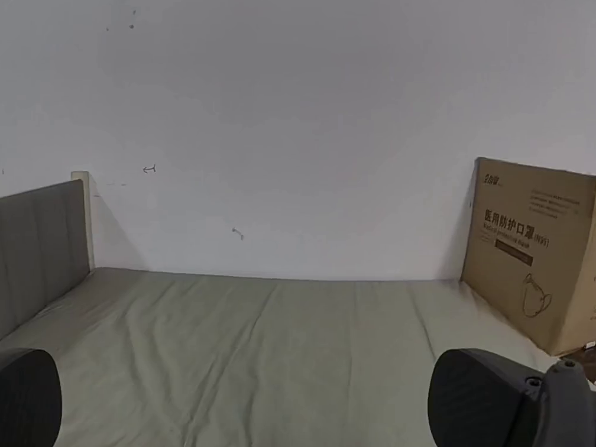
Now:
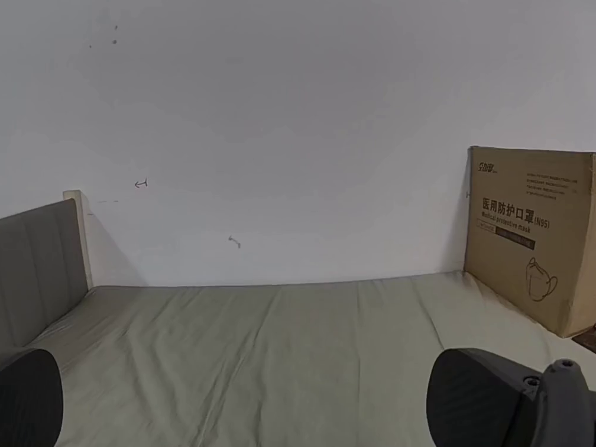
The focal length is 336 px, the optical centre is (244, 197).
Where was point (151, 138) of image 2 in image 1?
[162, 125]
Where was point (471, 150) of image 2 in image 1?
[478, 161]
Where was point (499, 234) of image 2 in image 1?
[498, 247]
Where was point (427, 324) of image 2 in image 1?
[420, 330]
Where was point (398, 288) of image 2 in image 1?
[395, 292]
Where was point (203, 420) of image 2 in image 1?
[196, 406]
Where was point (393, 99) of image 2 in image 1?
[405, 104]
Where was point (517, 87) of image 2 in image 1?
[529, 102]
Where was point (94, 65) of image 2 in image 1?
[110, 48]
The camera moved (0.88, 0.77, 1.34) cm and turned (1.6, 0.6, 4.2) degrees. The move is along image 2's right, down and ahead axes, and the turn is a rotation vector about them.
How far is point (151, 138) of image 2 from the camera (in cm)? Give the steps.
Match in image 1: (162, 125)
Lens distortion: small
Without the rotation = (162, 125) rotated by (-1.6, -0.6, -4.2) degrees = (154, 141)
Disparity in x = 154 - 151 = 3 px, too small to triangulate
Estimated depth: about 115.9 cm
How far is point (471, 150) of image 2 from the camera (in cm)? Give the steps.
Match in image 1: (478, 161)
Lens distortion: too large to triangulate
Estimated depth: about 110.9 cm
